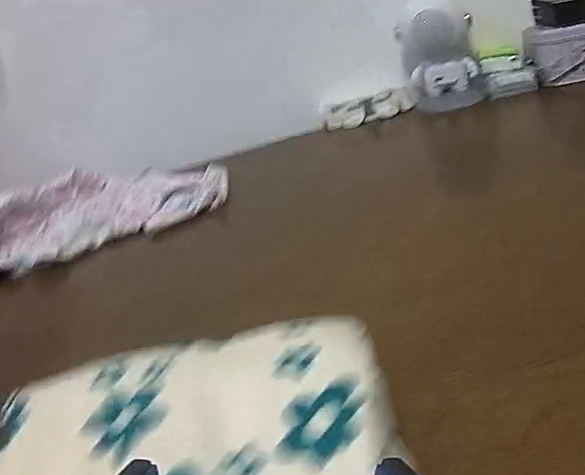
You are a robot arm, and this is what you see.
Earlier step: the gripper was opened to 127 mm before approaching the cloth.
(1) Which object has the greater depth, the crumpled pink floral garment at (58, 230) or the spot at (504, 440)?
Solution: the crumpled pink floral garment at (58, 230)
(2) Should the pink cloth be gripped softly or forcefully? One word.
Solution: Softly
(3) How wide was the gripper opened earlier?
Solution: 127 mm
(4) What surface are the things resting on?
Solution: They are on a brown, wood-like surface next to a pale wall.
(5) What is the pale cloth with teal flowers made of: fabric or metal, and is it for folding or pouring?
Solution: Fabric, for folding
